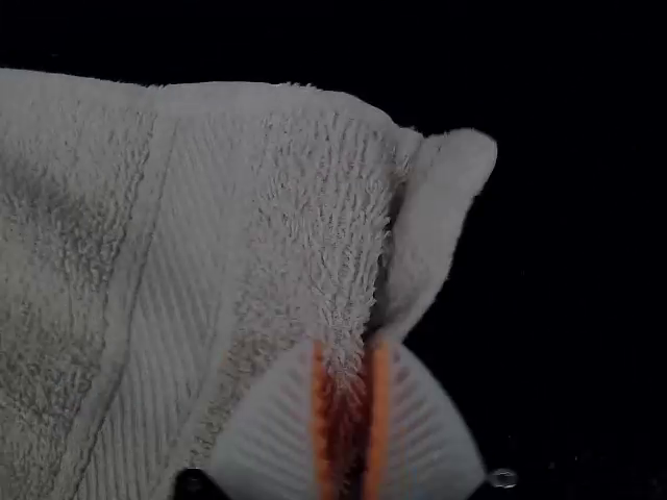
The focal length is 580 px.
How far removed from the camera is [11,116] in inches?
5.46

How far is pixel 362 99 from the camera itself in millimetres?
134

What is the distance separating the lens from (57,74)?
142 mm
